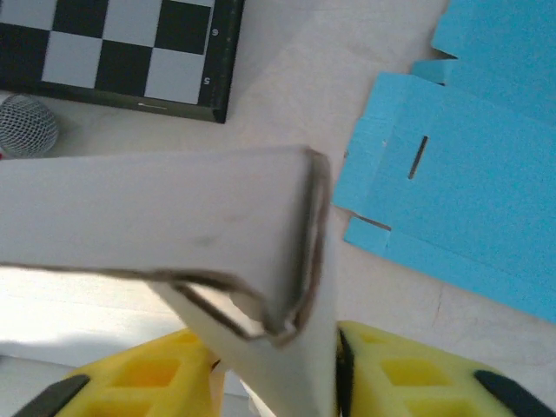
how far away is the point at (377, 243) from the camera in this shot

0.291 m

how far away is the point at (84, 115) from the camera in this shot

0.299 m

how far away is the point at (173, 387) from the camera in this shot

0.060 m

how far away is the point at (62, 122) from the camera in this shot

0.299 m

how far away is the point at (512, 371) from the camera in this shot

0.303 m

